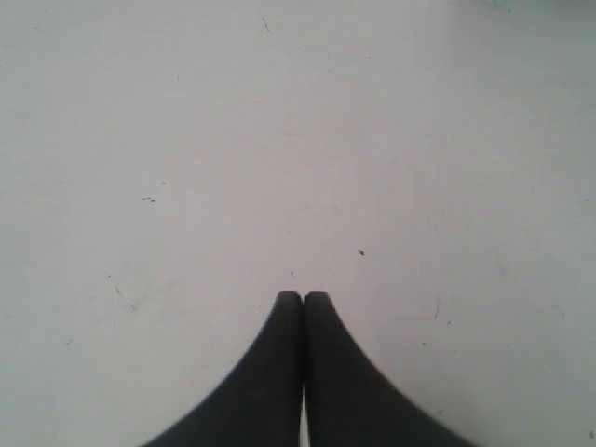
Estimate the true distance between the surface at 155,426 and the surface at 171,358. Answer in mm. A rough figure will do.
roughly 32 millimetres
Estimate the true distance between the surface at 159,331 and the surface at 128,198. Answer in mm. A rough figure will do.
roughly 114 millimetres
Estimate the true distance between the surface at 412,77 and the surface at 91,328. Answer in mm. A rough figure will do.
roughly 302 millimetres
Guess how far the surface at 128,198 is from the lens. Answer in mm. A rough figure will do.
roughly 329 millimetres
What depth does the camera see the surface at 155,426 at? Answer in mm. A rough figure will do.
roughly 224 millimetres
